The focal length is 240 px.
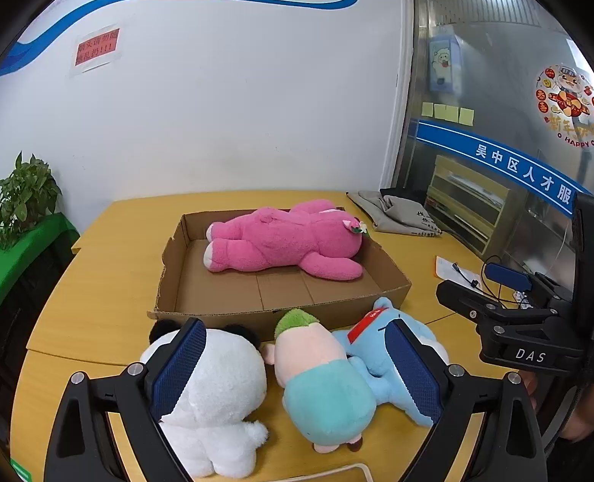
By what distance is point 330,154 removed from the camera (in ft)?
3.61

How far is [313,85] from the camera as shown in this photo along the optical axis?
900 mm

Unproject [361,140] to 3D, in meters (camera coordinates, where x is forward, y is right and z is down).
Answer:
(1.100, 0.334, -0.527)

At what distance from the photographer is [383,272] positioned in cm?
52.1

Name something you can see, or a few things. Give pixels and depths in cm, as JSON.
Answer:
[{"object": "red headband", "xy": [366, 326], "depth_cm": 33.8}, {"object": "pink plush bear", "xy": [283, 239], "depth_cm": 52.9}, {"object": "shallow cardboard box", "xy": [390, 281], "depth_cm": 49.9}, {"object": "folded grey cloth bag", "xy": [398, 214], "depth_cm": 86.2}, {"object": "white panda plush", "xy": [219, 395], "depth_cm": 19.6}]

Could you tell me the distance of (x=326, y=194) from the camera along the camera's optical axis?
1.15m

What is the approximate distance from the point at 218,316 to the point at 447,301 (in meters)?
0.30

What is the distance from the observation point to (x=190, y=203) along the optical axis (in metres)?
0.90

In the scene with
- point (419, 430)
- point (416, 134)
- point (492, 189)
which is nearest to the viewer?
point (419, 430)

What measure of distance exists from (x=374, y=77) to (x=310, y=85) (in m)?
0.35

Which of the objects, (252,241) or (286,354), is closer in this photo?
(286,354)

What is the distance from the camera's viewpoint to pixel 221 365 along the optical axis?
224 millimetres

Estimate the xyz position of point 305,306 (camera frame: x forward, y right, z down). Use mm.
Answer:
(371, 15, 108)

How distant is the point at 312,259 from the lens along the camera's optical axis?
547 millimetres

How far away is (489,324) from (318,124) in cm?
109.5

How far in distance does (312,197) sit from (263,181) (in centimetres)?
25.1

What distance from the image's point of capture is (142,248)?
0.59m

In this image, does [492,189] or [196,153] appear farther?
[196,153]
